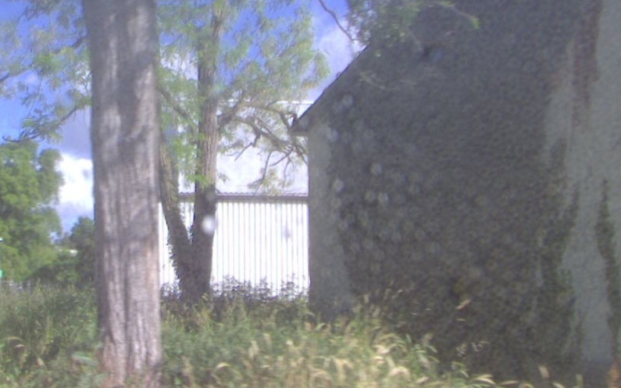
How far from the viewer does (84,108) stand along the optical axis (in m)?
5.12

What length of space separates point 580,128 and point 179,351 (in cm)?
477

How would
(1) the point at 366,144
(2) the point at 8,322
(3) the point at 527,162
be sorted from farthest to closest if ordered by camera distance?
(1) the point at 366,144
(3) the point at 527,162
(2) the point at 8,322

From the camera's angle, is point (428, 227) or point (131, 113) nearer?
point (131, 113)

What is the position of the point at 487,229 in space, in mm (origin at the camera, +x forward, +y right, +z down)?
(9589, 2004, 417)

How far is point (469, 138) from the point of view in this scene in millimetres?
9662

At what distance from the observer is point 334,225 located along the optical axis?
14808 millimetres

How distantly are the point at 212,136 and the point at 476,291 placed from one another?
6.72 meters

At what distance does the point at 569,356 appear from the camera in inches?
325

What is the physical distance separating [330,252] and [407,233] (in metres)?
4.36

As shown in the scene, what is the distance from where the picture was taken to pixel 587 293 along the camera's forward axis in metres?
8.13

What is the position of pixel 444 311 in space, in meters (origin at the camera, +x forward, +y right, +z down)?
(10.52, 1.71, 1.49)

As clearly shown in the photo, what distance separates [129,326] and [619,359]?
15.6 feet

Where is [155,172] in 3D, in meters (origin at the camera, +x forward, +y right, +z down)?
(5.22, -1.05, -0.15)

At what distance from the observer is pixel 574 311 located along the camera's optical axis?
8.26 meters

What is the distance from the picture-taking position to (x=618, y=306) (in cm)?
769

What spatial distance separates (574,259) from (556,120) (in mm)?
1420

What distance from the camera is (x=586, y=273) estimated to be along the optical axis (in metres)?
8.16

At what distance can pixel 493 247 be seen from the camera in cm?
946

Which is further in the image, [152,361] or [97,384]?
[152,361]

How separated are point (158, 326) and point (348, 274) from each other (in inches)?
352

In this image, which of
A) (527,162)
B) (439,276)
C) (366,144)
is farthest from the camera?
(366,144)

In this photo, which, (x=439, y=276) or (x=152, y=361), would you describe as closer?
(x=152, y=361)
